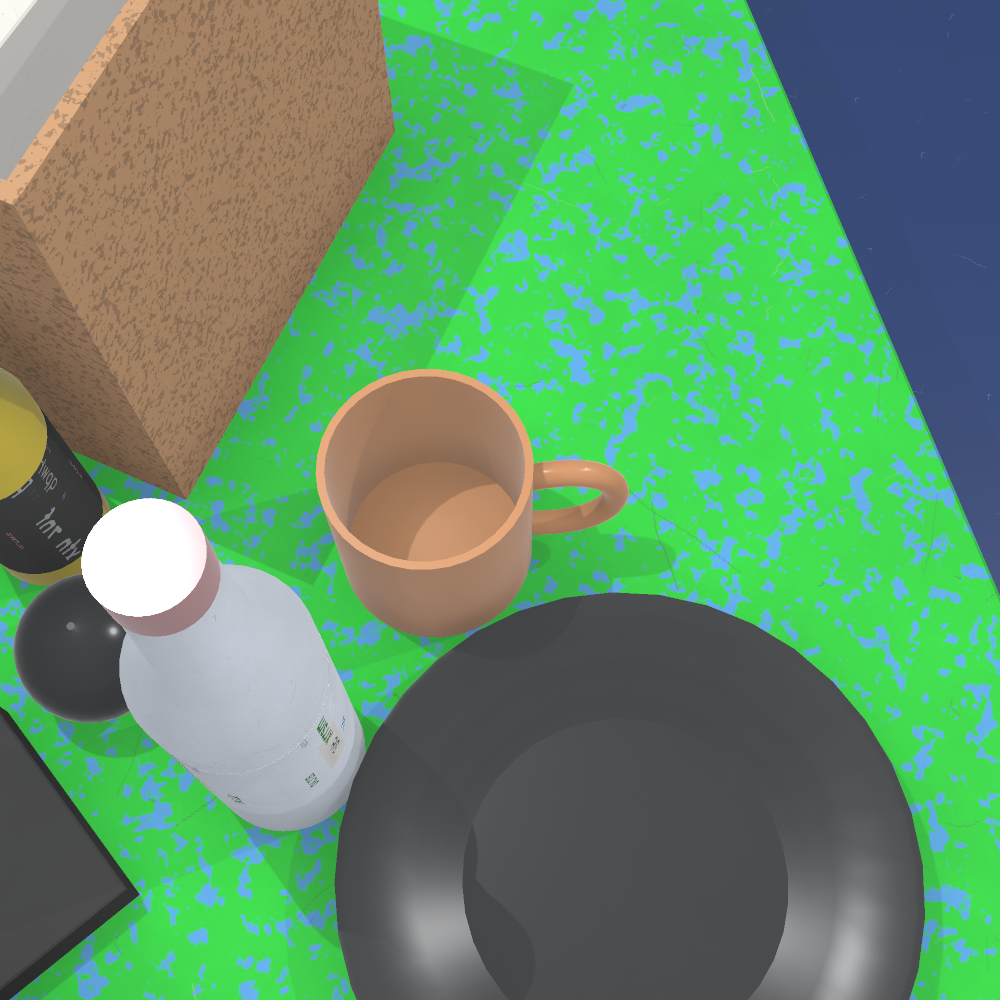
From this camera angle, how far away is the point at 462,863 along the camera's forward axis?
54.0 centimetres

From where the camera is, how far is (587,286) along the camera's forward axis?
63.4 centimetres

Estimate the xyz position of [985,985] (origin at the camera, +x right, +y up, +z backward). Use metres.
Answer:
(0.177, -0.177, -0.526)

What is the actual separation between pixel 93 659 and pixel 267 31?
9.08 inches

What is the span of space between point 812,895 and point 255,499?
0.885ft

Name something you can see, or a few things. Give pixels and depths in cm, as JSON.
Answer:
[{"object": "bottle", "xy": [224, 668], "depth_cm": 39.1}]

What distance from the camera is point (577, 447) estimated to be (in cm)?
60.6

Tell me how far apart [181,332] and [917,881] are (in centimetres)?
33.3

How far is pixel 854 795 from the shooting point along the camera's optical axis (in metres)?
0.535

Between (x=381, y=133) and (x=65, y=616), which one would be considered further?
(x=381, y=133)

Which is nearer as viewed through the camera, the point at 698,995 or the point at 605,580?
the point at 698,995

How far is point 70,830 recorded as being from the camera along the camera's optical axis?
530mm

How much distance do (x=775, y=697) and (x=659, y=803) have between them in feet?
0.196

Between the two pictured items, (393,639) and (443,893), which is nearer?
(443,893)

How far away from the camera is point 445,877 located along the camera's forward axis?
21.10 inches

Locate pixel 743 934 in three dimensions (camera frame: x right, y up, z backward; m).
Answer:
(0.089, -0.159, -0.529)

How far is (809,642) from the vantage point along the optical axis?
1.883 ft

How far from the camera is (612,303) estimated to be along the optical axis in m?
0.631
